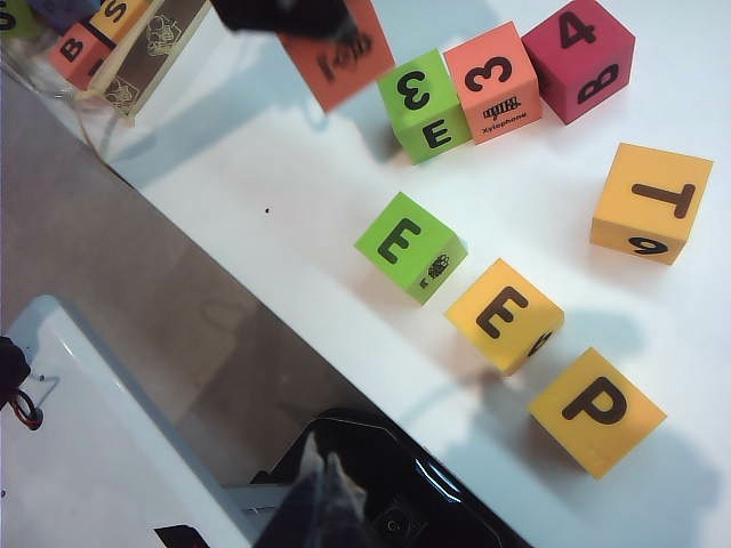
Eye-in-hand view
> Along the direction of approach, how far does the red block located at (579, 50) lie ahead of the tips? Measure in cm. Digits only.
29.8
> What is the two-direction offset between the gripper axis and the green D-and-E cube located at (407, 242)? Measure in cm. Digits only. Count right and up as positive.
[2.7, -8.1]
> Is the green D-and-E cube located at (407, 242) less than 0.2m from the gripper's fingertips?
No.
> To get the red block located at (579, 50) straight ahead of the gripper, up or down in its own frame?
up
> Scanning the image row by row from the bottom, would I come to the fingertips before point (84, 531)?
No.
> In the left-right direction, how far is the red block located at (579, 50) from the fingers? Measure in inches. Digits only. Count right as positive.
5.3
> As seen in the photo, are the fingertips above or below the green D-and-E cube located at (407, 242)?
Below.
